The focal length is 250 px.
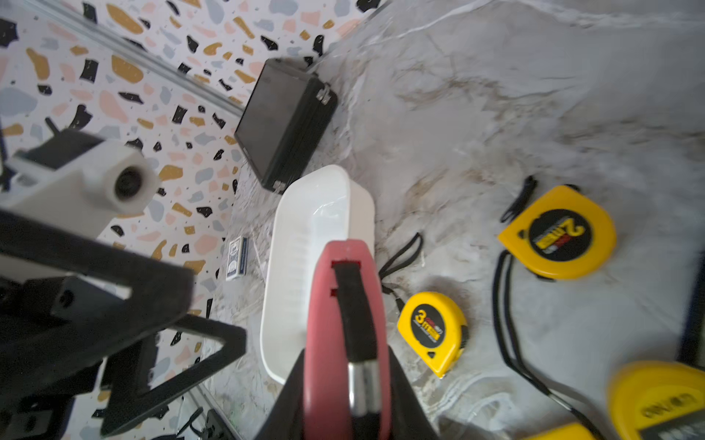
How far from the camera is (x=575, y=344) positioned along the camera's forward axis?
0.565 feet

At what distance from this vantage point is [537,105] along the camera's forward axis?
22.2 centimetres

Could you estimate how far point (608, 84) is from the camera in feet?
0.623

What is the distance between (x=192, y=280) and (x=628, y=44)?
1.037ft

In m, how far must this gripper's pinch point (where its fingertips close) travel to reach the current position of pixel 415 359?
0.187

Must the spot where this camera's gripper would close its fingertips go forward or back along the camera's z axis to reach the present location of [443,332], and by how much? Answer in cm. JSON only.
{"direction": "forward", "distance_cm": 11.5}

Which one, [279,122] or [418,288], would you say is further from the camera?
[279,122]

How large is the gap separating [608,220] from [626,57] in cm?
12.7

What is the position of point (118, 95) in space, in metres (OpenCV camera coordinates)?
(-0.565, -0.282, 0.611)

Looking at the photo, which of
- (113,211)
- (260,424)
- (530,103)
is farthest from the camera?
(260,424)

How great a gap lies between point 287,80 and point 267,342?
1.402ft

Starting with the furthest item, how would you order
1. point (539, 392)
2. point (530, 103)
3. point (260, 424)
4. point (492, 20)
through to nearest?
1. point (260, 424)
2. point (492, 20)
3. point (530, 103)
4. point (539, 392)

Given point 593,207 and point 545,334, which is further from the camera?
point 545,334

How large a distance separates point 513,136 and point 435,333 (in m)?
0.183

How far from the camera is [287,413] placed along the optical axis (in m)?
0.063

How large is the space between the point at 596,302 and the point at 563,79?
6.74 inches

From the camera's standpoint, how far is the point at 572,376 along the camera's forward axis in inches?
6.70

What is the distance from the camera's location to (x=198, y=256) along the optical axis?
0.718 meters

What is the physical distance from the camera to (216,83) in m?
0.711

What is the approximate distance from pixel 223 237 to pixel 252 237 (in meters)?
0.239

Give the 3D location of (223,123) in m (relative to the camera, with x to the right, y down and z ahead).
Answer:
(-0.389, -0.277, 0.778)

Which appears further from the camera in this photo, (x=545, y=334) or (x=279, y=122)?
(x=279, y=122)

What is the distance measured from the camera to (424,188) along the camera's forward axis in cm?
28.5

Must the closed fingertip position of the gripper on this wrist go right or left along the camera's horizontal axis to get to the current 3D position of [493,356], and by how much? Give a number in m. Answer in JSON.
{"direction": "right", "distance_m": 0.120}

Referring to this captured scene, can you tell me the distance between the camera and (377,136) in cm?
36.0

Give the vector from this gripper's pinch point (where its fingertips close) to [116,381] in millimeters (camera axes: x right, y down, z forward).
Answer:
(-128, 34, 42)

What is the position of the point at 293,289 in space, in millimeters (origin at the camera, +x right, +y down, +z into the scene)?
(-82, 102, 381)
